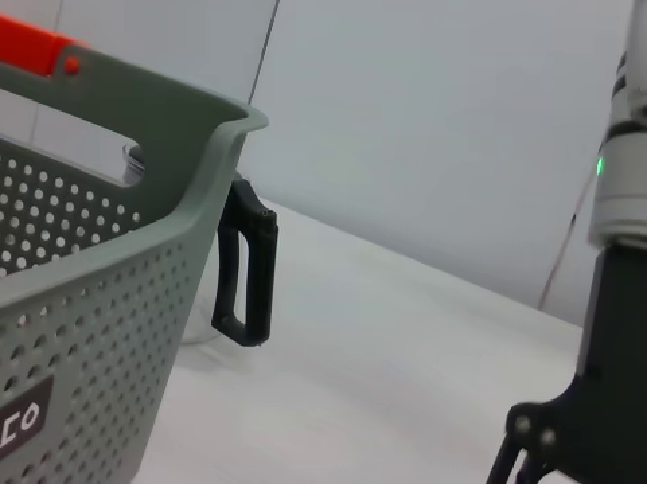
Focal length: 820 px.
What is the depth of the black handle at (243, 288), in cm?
55.5
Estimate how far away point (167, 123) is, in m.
0.42
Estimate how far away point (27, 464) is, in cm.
26.8
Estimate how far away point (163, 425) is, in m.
0.47
